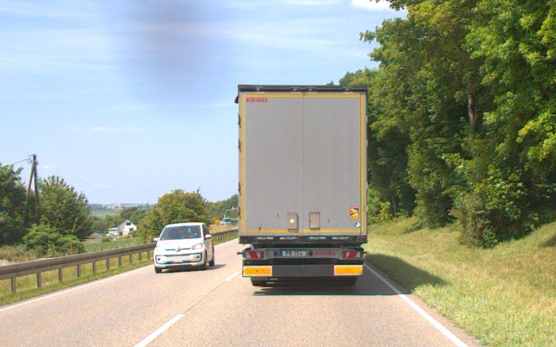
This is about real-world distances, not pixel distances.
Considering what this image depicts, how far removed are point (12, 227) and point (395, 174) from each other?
104 ft

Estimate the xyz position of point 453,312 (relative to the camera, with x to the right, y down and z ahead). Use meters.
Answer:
(2.73, 2.06, 13.74)

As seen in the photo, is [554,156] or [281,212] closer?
[281,212]

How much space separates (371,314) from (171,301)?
4.73m

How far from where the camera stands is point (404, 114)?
6026 centimetres

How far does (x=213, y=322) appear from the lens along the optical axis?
43.0 ft

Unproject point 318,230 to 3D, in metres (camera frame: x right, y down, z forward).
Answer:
(0.77, 1.04, 16.98)

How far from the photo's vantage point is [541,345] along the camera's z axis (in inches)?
370

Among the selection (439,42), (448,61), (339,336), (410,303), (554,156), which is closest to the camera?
(339,336)

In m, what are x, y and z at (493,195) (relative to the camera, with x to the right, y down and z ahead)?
(8.65, 0.82, 35.53)

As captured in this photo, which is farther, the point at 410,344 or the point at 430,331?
the point at 430,331

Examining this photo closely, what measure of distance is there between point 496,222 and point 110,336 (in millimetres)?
26324

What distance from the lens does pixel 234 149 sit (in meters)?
17.1

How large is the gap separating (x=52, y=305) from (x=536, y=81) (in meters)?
15.4

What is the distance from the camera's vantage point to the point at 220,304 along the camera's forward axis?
53.3 ft

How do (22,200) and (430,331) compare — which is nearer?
(430,331)

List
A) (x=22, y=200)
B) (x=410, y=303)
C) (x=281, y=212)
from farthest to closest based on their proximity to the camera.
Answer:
(x=22, y=200) → (x=281, y=212) → (x=410, y=303)

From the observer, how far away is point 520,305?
15229 mm

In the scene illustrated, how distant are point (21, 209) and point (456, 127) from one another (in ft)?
133

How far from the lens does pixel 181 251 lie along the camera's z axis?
2923 cm

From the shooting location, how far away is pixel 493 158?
35812mm

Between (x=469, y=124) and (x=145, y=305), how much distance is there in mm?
32136

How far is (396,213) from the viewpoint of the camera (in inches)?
3088
